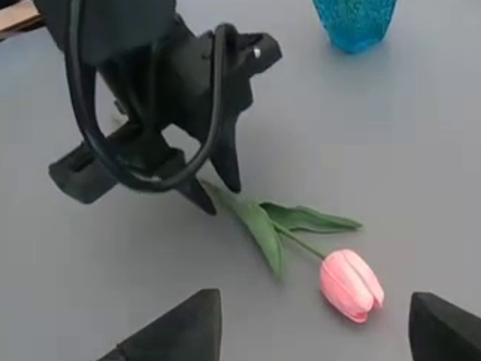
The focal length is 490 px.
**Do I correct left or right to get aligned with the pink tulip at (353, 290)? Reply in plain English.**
To reach the pink tulip at (353, 290), the hand has to go right.

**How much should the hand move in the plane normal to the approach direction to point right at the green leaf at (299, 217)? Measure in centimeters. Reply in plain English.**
The sideways and vertical offset from the gripper's axis to the green leaf at (299, 217) is 0.8cm right and 6.5cm down.

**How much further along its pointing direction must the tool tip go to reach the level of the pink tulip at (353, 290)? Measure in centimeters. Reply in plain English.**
To be level with the pink tulip at (353, 290), the gripper must still advance 16.6cm.

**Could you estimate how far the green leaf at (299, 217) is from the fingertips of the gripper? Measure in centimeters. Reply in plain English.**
Measured from the fingertips, the green leaf at (299, 217) is 25.5cm away.

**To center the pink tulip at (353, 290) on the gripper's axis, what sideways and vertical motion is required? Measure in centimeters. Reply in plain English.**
In the tool frame, pointing the fingers straight at the pink tulip at (353, 290) calls for a shift of 3.7cm right and 8.4cm down.

